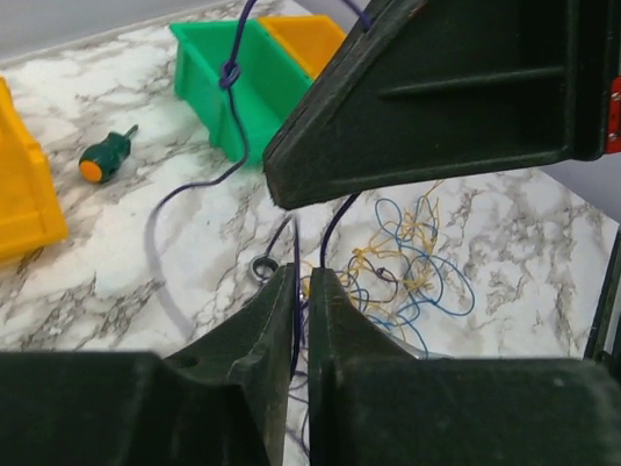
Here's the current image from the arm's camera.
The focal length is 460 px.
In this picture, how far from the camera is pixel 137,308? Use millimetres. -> I'd say 392 millimetres.
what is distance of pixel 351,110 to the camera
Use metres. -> The depth is 0.114 metres.
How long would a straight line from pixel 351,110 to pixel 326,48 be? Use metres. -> 0.590 metres
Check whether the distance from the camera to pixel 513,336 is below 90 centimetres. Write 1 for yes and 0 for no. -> 1
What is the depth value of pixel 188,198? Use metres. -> I'd estimate 0.478 metres.
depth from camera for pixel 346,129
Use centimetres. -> Close to 11.6 centimetres.
